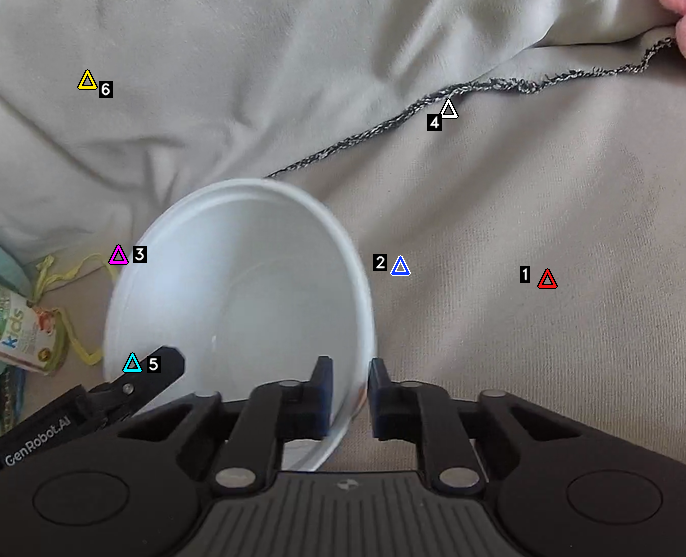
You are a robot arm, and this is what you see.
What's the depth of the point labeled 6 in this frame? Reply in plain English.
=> The photo places the point labeled 6 at a depth of 22.9 cm.
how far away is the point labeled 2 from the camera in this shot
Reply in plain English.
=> The depth at the point labeled 2 is 21.3 cm.
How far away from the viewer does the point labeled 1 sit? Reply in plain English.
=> The range from the camera to the point labeled 1 is 18.0 cm.
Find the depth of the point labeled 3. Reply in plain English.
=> Measured from the camera, the point labeled 3 is 38.3 cm away.
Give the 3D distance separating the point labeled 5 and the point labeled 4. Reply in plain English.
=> The distance of the point labeled 5 from the point labeled 4 is about 25.7 cm.
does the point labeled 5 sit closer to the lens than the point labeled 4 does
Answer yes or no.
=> yes
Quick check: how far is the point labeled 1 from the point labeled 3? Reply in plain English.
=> distance from the point labeled 1 to the point labeled 3 is roughly 41.9 cm
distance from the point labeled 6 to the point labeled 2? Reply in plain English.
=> distance from the point labeled 6 to the point labeled 2 is roughly 28.9 cm
